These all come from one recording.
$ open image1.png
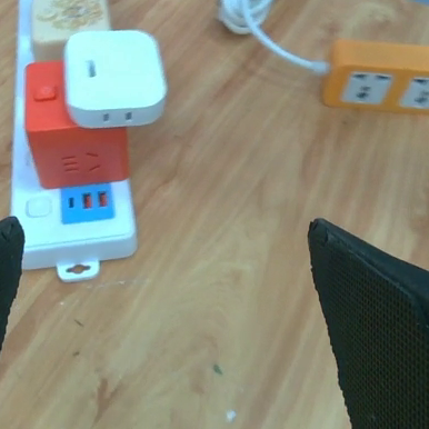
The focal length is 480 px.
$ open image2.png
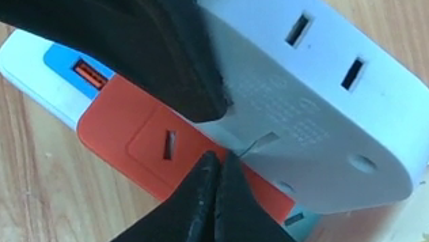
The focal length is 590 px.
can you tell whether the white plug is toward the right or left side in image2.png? right
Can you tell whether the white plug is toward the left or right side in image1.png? left
